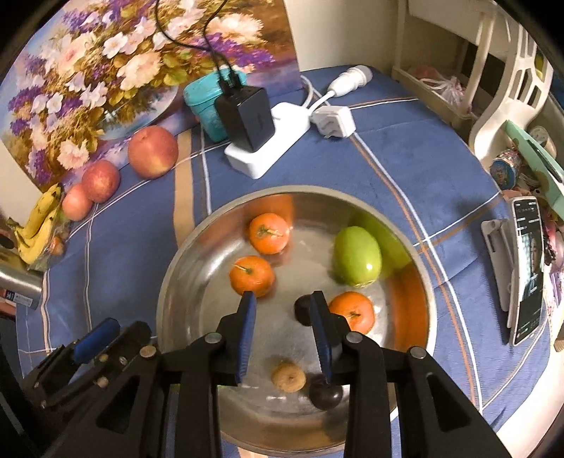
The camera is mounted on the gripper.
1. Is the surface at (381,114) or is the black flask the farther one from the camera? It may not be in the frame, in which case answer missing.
missing
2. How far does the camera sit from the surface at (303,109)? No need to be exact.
About 10 inches from the camera.
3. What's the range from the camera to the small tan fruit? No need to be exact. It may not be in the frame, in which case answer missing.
The small tan fruit sits about 6 inches away.
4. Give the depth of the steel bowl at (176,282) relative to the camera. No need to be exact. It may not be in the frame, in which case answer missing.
Approximately 7 inches.
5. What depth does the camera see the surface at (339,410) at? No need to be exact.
It's about 5 inches away.
